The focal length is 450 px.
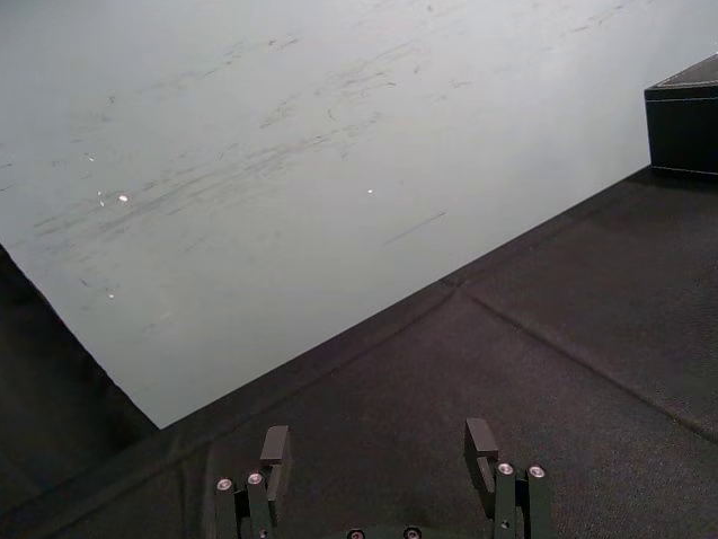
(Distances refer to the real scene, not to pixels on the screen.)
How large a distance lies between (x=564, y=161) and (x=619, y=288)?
1.277 ft

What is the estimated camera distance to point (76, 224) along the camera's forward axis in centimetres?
60.8

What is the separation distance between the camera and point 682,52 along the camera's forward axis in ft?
2.357

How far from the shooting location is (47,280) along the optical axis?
0.615 metres

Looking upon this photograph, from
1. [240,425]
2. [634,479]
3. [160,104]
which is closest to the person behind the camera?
[634,479]

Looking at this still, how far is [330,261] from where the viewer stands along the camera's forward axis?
67.9 centimetres

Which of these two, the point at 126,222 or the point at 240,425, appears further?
the point at 126,222

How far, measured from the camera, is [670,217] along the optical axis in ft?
1.559

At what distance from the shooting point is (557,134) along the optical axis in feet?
2.319

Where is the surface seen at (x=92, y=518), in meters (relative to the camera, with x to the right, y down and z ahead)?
(-0.254, 0.237, 0.424)

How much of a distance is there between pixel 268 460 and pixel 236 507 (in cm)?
2.2

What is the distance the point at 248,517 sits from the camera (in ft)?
0.468

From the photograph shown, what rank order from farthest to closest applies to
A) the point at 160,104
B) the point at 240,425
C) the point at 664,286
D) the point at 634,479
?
the point at 160,104
the point at 240,425
the point at 664,286
the point at 634,479

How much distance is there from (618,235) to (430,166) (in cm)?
28.3

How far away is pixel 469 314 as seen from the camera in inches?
18.52

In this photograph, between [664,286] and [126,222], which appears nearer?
[664,286]

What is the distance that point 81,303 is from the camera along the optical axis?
629 millimetres

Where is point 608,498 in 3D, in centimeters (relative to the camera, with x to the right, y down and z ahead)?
(13.6, 12.6, 24.1)

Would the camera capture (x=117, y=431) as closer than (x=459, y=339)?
No

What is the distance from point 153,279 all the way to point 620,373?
1.909ft

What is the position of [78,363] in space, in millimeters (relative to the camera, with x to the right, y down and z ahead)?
(-389, 131, 617)

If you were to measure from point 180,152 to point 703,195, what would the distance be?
641 mm

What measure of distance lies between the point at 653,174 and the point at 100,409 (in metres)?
0.807
